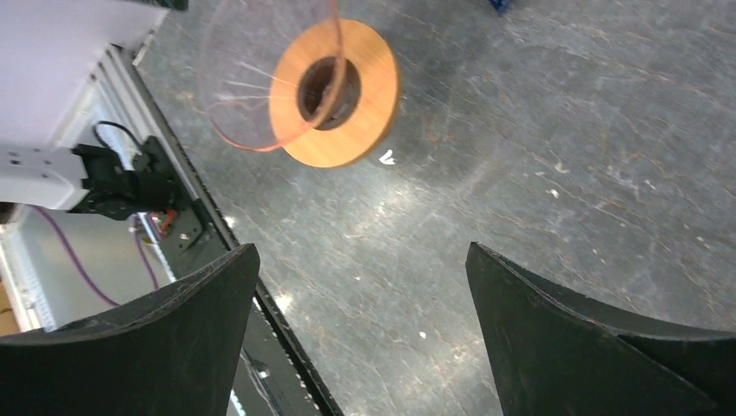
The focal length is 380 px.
gripper tip distance to the disc @ (348, 133): 165 mm
